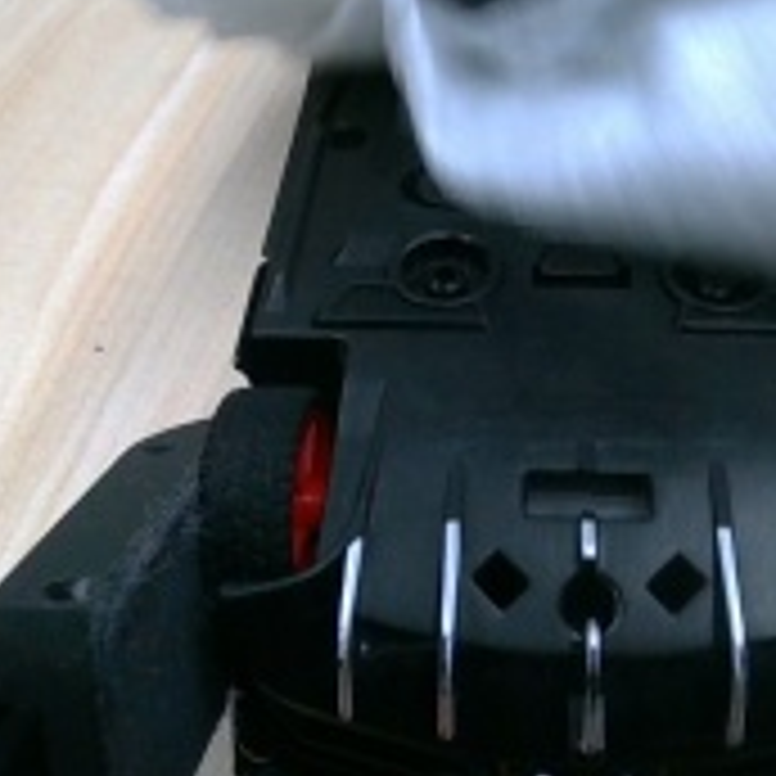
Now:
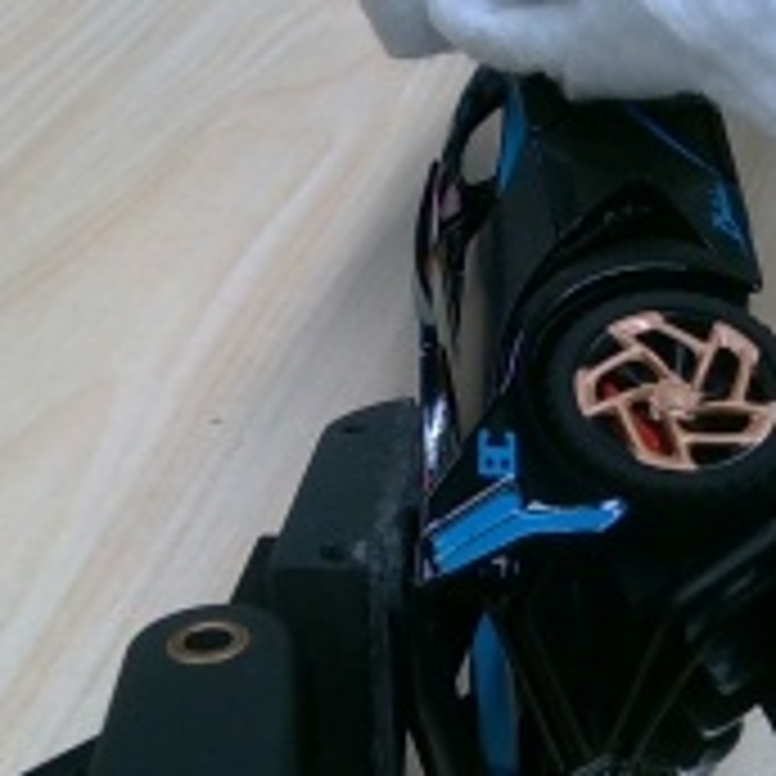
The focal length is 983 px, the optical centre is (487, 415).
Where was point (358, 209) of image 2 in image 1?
[245, 95]
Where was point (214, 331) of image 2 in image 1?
[92, 248]
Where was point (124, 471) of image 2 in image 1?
[1, 414]
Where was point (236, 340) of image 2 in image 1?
[117, 256]
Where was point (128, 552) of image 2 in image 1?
[10, 503]
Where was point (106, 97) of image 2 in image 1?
out of view
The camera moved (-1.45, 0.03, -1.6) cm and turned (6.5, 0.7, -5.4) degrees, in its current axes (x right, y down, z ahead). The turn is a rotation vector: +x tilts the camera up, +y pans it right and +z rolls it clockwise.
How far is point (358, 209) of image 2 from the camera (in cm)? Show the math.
Match in image 1: (245, 95)
Lens distortion: small
Without the rotation = (245, 95) rotated by (-6.5, -0.7, 5.4) degrees = (265, 193)
Disparity in x = 265 - 358 = -93 px
Pixels from centre = 265 - 487 = -222 px
Depth = (focal length * move right - pixels from centre * move ahead) / disparity = (983 * (-1.45) - (-222) * (-1.6)) / (-93) = (-1425.35 - 355.2) / (-93) = -1780.55 / (-93) = 19.1 cm
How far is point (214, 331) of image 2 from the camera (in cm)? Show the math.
Match in image 1: (92, 248)
Lens distortion: small
Without the rotation = (92, 248) rotated by (-6.5, -0.7, 5.4) degrees = (96, 324)
Disparity in x = 96 - 214 = -118 px
Pixels from centre = 96 - 487 = -391 px
Depth = (focal length * move right - pixels from centre * move ahead) / disparity = (983 * (-1.45) - (-391) * (-1.6)) / (-118) = (-1425.35 - 625.6) / (-118) = -2050.95 / (-118) = 17.4 cm
